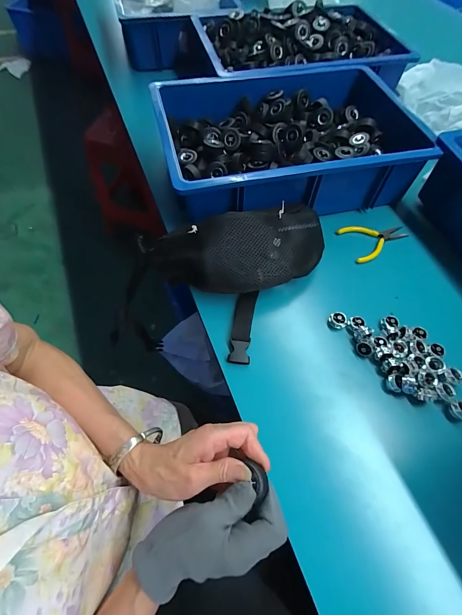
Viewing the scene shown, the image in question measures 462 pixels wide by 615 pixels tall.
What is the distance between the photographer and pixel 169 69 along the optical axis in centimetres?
83.8

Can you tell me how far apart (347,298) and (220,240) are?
0.22 m

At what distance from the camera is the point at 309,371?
1.357ft

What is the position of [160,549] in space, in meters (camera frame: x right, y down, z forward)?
(-0.058, 0.203, 0.239)

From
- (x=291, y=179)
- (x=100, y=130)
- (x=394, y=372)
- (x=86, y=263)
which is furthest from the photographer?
(x=86, y=263)

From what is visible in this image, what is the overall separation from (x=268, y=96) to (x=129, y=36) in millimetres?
478

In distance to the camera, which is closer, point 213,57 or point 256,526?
point 256,526

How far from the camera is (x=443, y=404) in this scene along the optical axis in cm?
38.2

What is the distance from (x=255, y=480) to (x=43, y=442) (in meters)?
0.18

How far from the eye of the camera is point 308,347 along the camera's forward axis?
0.43 m

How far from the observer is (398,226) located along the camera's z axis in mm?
554

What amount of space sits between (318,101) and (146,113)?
0.61 meters

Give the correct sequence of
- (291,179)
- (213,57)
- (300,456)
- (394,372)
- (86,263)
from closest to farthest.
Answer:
(300,456), (394,372), (291,179), (213,57), (86,263)

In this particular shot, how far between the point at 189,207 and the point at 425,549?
1.867 ft

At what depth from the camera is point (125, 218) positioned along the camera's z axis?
1.46m

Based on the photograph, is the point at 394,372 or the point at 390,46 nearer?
the point at 394,372

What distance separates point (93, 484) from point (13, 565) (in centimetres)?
7.8

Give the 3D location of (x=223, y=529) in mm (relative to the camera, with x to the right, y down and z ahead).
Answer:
(-6, 188, 243)

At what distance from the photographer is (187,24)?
73.7cm

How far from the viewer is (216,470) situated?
26.6 centimetres

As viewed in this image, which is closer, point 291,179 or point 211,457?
point 211,457

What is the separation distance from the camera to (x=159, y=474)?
0.853ft

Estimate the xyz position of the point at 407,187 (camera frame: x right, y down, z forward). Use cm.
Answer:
(32.2, -21.7, 55.2)
